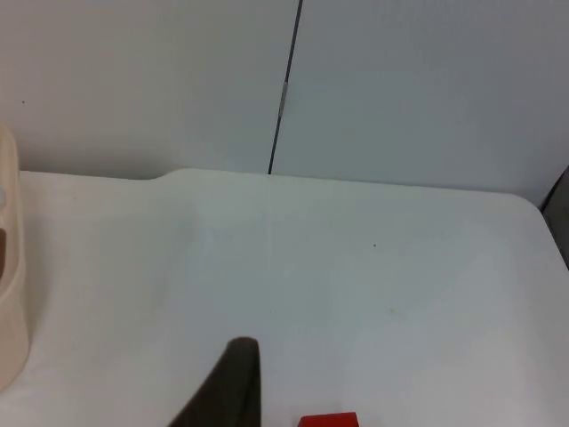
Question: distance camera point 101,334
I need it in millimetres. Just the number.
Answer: 541

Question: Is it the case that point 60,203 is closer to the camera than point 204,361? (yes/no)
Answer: No

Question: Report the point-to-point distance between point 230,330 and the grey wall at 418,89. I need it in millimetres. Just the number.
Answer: 357

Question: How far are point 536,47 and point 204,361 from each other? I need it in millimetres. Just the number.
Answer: 498

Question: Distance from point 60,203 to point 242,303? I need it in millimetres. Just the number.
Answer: 255

